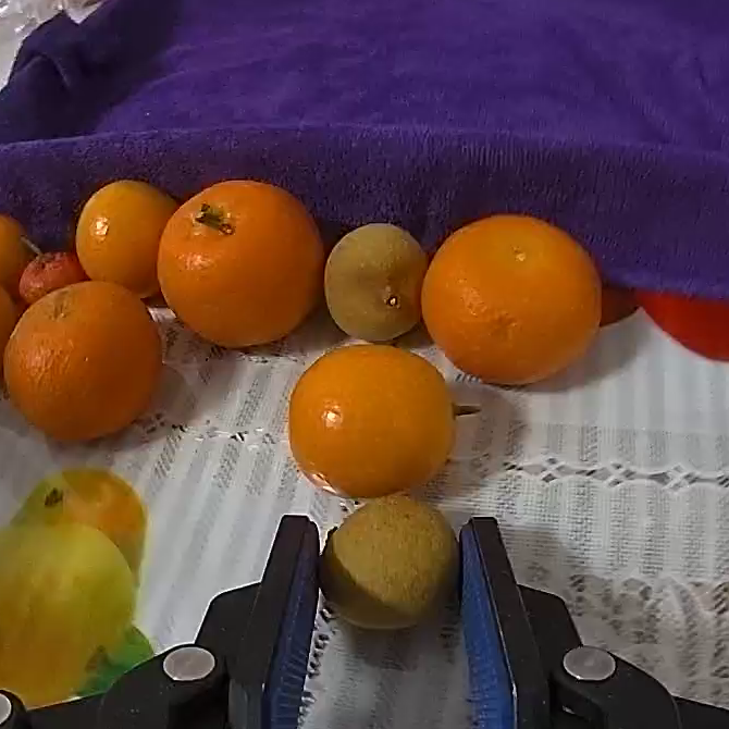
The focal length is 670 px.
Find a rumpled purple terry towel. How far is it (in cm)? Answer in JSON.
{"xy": [464, 62], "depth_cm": 24.6}
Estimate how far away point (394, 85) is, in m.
0.239
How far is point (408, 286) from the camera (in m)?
0.154
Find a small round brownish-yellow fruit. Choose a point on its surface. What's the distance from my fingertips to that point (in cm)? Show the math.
Where the fingertips would meet: pixel (393, 552), depth ≈ 12.9 cm
Small round brownish-yellow fruit: pixel (390, 563), depth ≈ 11.2 cm
Ahead = object depth − fingertip depth = 11.2 − 12.9 = -1.7 cm
Right of the fingertips ≈ -0.1 cm
Down from the fingertips ≈ -0.3 cm
Straight-line distance = √(ahead² + right² + down²) = √((-1.7)² + (-0.1)² + (-0.3)²) = 1.7 cm
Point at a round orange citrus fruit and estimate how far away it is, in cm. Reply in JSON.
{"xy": [373, 418], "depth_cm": 12.4}
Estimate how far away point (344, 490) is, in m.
0.128
